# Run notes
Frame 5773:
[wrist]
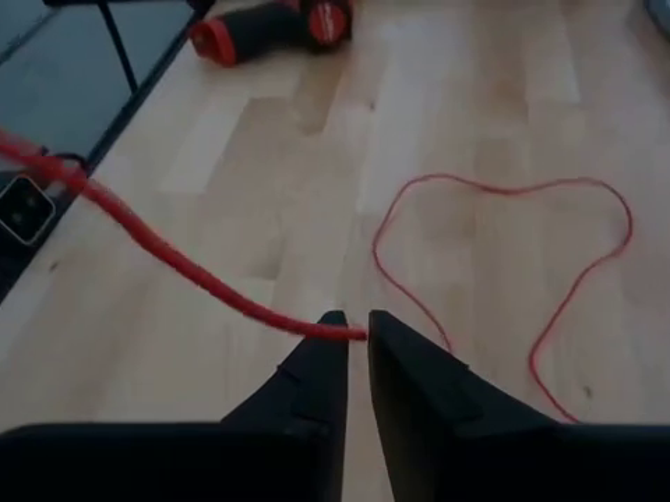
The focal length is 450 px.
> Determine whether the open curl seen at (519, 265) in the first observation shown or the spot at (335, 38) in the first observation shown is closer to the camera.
open curl seen at (519, 265) in the first observation shown
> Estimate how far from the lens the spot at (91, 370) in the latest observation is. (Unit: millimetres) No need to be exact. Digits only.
278
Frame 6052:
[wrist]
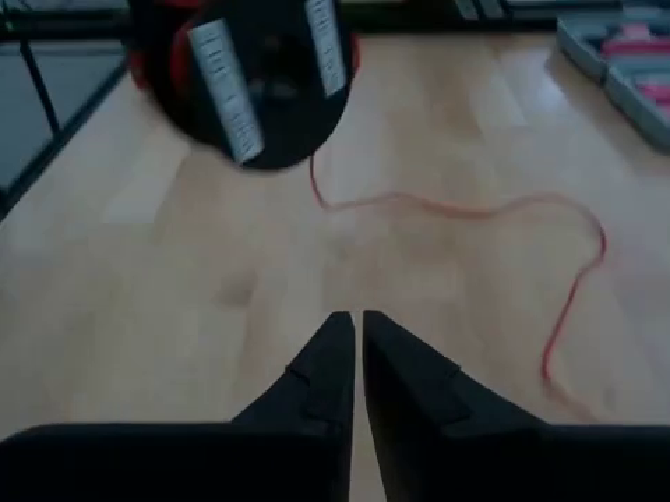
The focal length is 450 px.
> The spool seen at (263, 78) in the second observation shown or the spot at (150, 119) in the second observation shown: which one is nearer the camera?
spool seen at (263, 78) in the second observation shown
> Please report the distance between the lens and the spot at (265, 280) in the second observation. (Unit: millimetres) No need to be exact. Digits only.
279
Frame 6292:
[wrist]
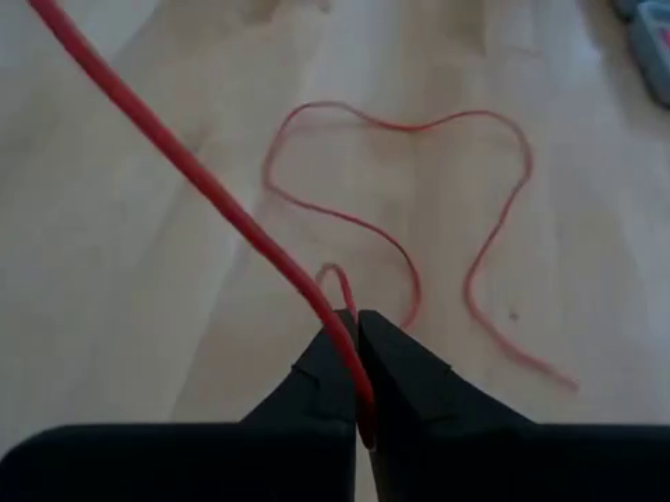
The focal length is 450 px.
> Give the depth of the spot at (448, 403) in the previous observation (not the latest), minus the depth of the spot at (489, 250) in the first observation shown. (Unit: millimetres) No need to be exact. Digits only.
-242
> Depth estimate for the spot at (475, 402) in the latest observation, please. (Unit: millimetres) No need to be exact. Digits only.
64
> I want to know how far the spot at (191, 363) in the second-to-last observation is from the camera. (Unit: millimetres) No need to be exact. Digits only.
238
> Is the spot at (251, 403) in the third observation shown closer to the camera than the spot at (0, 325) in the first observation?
Yes
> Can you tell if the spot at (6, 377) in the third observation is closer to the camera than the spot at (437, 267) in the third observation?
Yes
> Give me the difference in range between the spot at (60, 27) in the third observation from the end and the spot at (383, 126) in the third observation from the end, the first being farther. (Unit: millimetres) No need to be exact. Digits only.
1977
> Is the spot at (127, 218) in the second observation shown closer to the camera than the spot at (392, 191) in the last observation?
No
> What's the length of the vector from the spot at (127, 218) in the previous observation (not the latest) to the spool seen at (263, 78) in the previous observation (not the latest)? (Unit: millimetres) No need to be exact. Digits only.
236
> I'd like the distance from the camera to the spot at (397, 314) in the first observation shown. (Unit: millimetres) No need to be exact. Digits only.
283
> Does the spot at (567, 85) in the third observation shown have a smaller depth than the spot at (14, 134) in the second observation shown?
Yes
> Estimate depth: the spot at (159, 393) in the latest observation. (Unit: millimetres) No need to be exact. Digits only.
182
